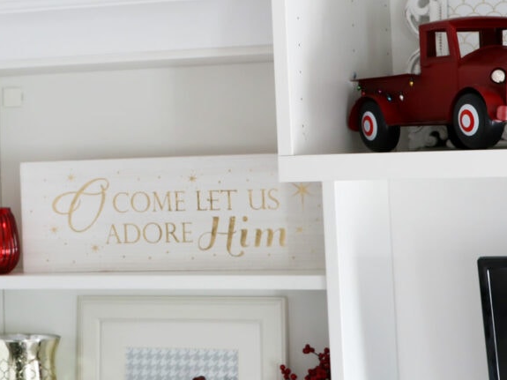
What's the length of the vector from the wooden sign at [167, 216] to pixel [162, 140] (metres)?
0.21 meters.
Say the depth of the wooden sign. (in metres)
2.98 meters.
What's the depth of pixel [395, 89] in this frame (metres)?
2.63 meters.
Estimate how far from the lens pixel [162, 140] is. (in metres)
3.15 meters.
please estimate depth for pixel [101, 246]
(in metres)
3.02 meters.
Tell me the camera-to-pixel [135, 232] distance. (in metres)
3.01 meters.
